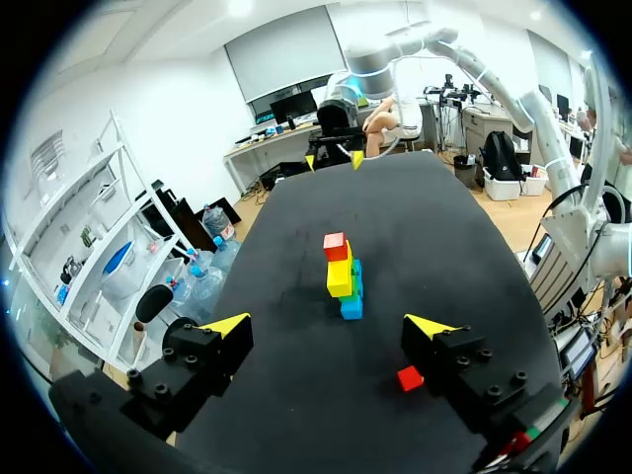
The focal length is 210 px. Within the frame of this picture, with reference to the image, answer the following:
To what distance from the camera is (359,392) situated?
0.236 meters

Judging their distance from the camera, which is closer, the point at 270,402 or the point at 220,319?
the point at 270,402

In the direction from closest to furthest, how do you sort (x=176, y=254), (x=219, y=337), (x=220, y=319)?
(x=219, y=337) → (x=220, y=319) → (x=176, y=254)

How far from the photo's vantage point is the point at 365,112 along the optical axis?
7.471 feet

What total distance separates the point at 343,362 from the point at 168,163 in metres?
2.440

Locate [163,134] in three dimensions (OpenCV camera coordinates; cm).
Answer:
(-176.8, -116.3, 152.3)

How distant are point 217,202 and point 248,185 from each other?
1.230 metres

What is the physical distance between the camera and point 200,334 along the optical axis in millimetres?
65

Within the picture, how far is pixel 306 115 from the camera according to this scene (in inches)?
103.99

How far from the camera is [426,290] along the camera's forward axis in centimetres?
32.6

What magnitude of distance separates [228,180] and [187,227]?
1304 millimetres

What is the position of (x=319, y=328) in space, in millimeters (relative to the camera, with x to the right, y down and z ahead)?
(-11, 149, 336)

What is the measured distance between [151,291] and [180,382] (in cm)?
125.0

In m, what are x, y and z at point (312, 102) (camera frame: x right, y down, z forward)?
(-0.188, -2.006, 2.512)

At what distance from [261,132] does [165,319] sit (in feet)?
8.929

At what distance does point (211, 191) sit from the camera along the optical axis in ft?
7.733

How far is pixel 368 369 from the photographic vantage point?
0.259m

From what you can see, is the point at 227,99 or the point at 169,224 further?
the point at 227,99

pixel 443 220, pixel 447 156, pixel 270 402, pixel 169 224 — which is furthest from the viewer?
pixel 447 156

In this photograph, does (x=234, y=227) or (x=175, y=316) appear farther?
(x=234, y=227)

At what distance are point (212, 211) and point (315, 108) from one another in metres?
2.038

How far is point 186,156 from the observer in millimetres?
1890

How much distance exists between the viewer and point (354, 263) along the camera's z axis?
0.369 m
